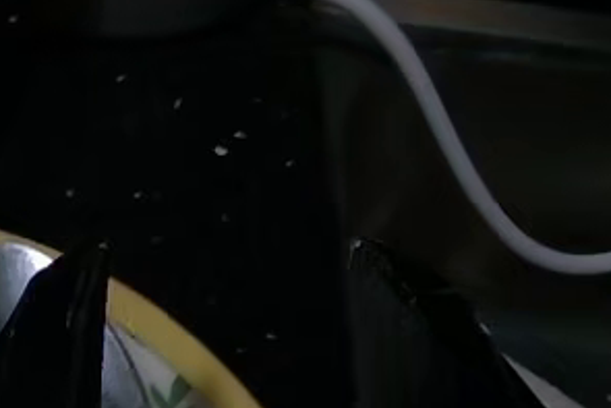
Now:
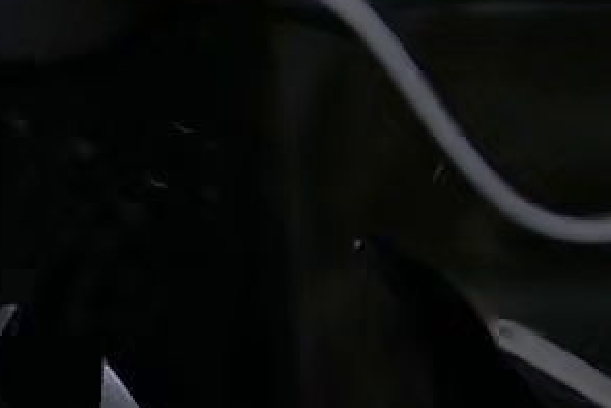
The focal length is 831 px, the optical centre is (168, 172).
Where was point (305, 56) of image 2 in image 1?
[347, 75]
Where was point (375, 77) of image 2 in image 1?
[403, 101]
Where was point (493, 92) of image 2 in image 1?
[497, 131]
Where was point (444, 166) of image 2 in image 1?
[450, 191]
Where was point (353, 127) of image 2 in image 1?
[379, 143]
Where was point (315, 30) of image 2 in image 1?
[357, 54]
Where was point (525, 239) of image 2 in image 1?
[511, 271]
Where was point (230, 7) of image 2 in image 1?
[294, 21]
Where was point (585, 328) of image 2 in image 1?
[557, 360]
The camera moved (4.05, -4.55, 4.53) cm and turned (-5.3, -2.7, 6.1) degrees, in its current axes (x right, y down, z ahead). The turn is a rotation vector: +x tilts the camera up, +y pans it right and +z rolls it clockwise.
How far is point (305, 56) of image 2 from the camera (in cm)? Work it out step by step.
In image 1: (347, 75)
Lens distortion: small
Without the rotation = (347, 75) rotated by (5.3, 2.7, -6.1) degrees = (376, -27)
Disparity in y = -27 - 56 = -83 px
Pixels from centre = -27 - 172 = -199 px
Depth = (focal length * move down - pixels from centre * move ahead) / disparity = (831 * (-4.55) - (-199) * 4.53) / (-83) = (-3781.05 - (-901.47)) / (-83) = -2879.58 / (-83) = 34.7 cm
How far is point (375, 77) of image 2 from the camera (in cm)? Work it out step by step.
In image 1: (403, 101)
Lens distortion: small
Without the rotation = (403, 101) rotated by (5.3, 2.7, -6.1) degrees = (436, -6)
Disparity in y = -6 - 77 = -83 px
Pixels from centre = -6 - 172 = -178 px
Depth = (focal length * move down - pixels from centre * move ahead) / disparity = (831 * (-4.55) - (-178) * 4.53) / (-83) = (-3781.05 - (-806.34)) / (-83) = -2974.71 / (-83) = 35.8 cm
